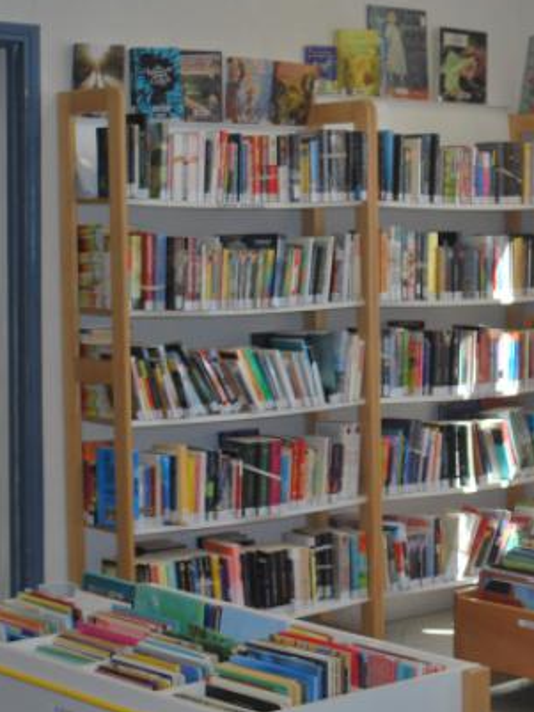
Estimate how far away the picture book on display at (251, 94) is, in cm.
634.8
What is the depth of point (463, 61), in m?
7.16
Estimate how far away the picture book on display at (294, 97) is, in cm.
646.9
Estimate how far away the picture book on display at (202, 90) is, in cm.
620.3
